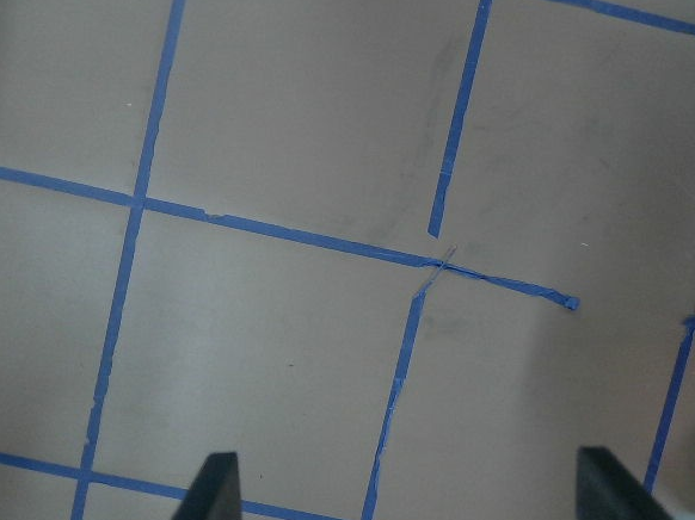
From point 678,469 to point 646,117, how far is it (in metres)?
0.31

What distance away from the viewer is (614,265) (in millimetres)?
466

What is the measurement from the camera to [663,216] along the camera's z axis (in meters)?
0.46

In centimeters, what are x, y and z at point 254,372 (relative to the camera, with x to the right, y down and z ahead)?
(-7.9, 9.6, 47.4)

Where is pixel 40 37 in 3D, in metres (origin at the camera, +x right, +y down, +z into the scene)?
(-0.248, -0.180, 0.451)

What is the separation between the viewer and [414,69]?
45.4cm

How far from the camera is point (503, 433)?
47.7cm

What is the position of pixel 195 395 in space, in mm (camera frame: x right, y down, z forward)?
(-129, 115, 476)

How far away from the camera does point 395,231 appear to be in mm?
464

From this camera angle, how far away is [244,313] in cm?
47.0

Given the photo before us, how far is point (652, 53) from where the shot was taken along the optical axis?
45.2 cm

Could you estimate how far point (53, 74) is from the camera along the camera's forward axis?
454mm

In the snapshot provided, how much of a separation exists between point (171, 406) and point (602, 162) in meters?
0.42

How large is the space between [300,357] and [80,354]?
0.605ft

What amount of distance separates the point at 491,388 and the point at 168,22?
16.02 inches

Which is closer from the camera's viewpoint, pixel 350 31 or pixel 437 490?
pixel 350 31

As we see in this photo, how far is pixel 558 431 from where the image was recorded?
477mm

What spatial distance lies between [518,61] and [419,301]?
0.22 meters

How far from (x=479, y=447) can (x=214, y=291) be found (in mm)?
265

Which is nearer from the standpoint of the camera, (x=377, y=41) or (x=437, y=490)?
(x=377, y=41)
